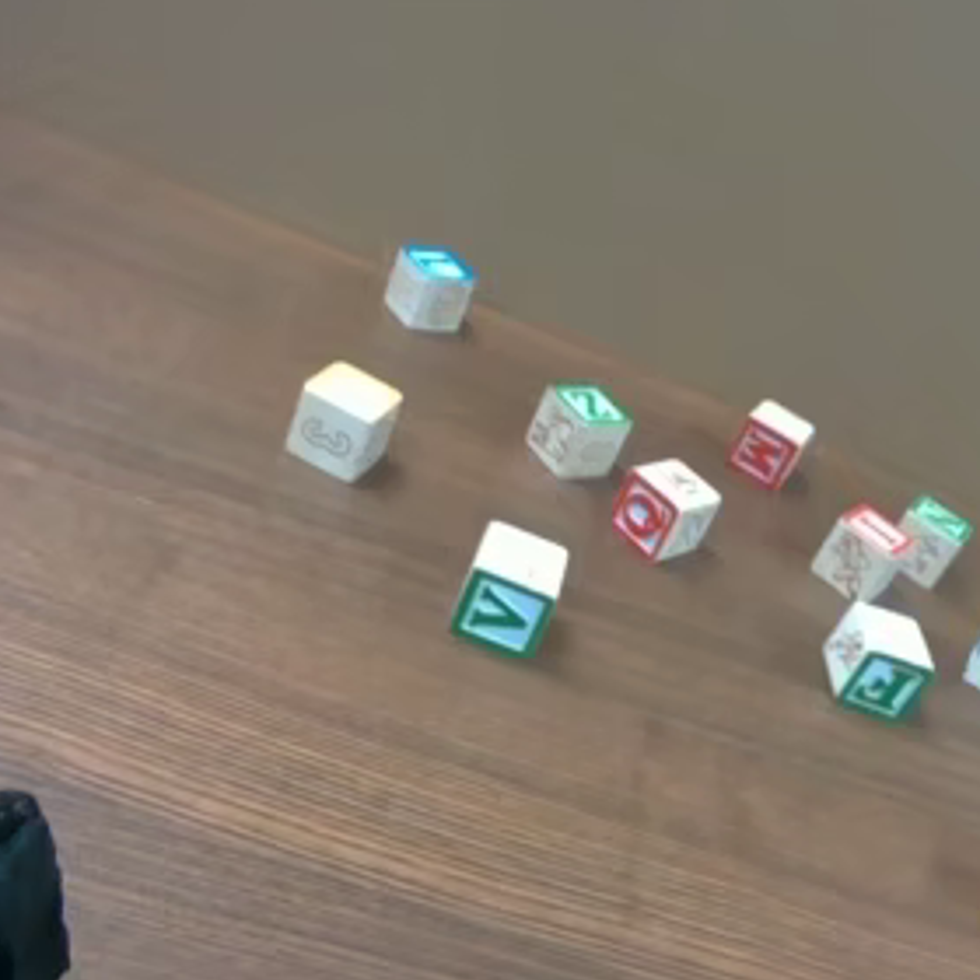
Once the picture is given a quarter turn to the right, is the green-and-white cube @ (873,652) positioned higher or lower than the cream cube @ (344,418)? lower
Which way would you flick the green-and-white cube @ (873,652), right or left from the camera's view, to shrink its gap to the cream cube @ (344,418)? left
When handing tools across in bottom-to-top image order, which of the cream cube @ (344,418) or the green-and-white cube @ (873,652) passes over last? the cream cube
